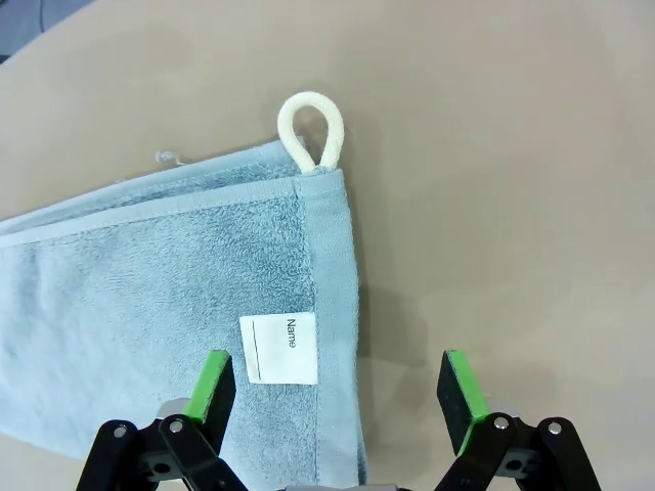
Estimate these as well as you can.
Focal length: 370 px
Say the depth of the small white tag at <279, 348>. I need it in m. Approximately 0.157 m.
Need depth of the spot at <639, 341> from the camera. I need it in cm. Close to 14.3 cm.
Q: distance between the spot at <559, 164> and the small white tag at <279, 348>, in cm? roughly 14.4 cm
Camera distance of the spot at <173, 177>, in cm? I'd estimate 14.7 cm.
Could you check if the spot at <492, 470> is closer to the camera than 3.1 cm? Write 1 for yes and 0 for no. 0
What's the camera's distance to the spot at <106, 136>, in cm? About 14.9 cm from the camera.
